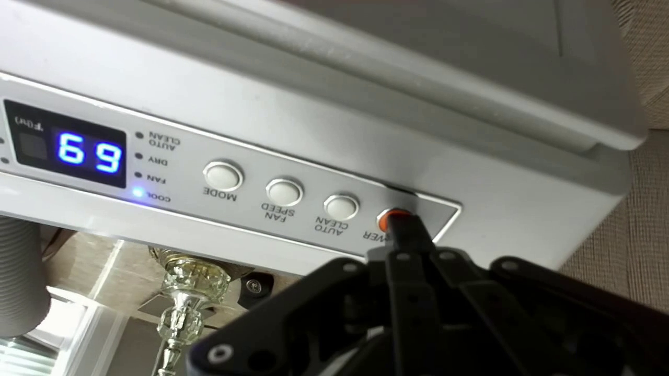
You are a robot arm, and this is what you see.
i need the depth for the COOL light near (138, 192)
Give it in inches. 6.3 in
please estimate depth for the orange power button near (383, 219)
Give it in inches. 6.8 in
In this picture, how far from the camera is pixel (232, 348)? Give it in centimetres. 8.6 cm
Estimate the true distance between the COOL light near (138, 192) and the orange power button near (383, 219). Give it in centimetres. 10.5 cm
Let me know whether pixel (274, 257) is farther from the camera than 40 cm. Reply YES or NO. NO
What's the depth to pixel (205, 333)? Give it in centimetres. 106.7 cm
